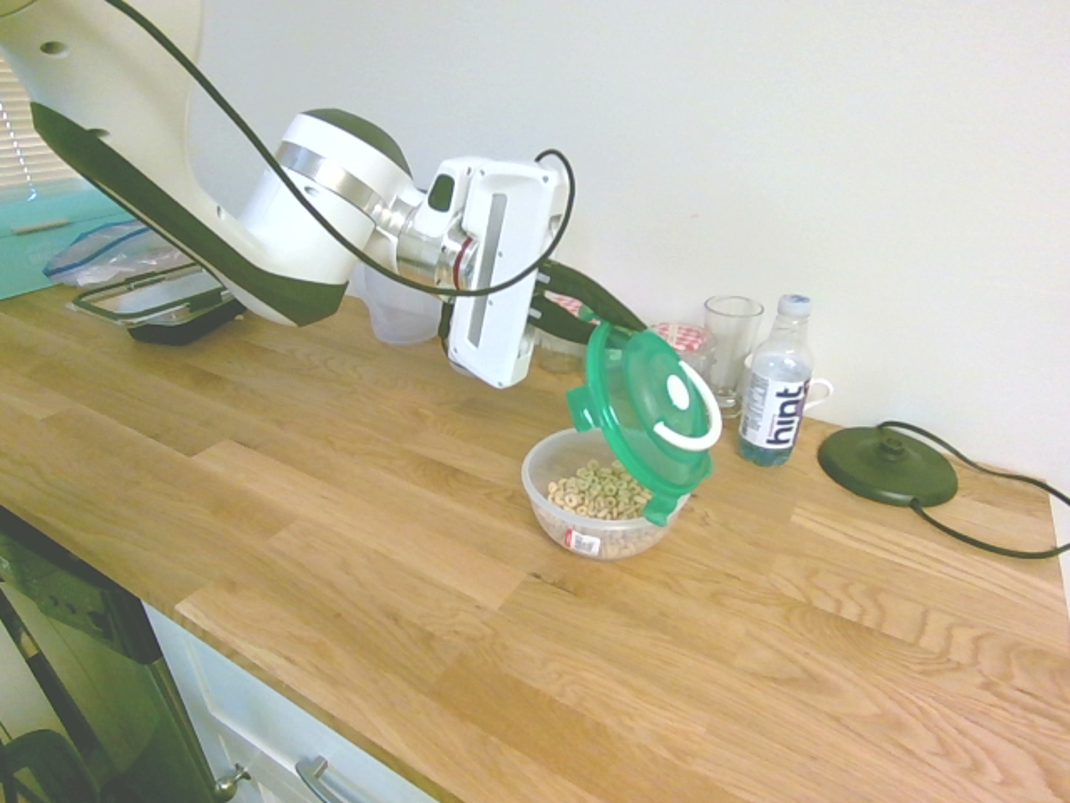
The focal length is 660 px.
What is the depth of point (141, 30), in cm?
32.4
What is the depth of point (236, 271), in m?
0.47
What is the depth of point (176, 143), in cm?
37.9
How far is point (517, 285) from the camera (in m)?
0.56
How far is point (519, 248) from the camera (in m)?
0.54
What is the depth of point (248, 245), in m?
0.47
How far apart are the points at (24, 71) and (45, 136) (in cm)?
3.6
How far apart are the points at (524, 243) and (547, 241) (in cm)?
3.0
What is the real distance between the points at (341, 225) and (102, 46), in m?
0.21
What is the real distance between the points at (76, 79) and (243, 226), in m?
0.18
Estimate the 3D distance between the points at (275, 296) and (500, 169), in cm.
20.2
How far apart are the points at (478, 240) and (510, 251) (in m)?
0.04
